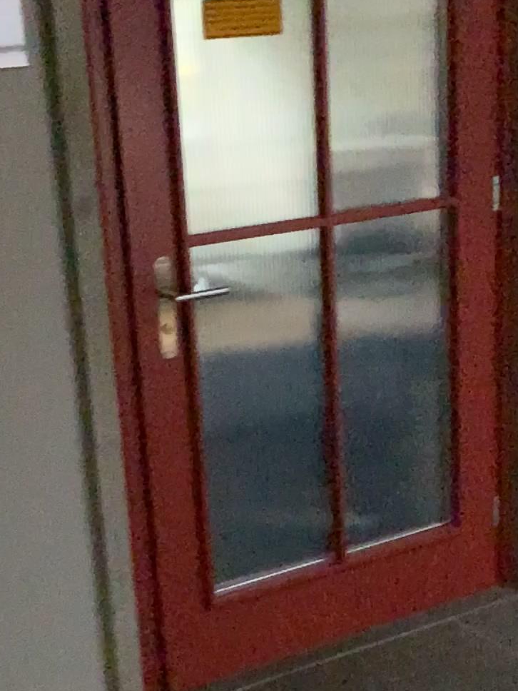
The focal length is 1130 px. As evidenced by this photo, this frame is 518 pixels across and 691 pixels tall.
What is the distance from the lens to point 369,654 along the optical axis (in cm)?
290

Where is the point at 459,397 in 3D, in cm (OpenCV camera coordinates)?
(53, 14, 307)

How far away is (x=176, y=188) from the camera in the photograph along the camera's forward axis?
2.55 meters

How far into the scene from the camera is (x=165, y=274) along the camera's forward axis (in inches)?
101

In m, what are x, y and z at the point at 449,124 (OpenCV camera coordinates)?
(0.48, -0.56, 2.98)

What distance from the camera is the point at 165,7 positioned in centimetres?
245

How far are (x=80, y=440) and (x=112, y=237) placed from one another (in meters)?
0.44

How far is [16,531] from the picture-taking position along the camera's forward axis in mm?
2380

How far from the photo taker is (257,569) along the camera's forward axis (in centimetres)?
287

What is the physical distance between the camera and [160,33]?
243 centimetres

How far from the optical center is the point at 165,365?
257 cm

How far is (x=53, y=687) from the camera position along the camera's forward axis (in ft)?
8.21

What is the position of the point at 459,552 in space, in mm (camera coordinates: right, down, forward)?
(551, 571, 3153)
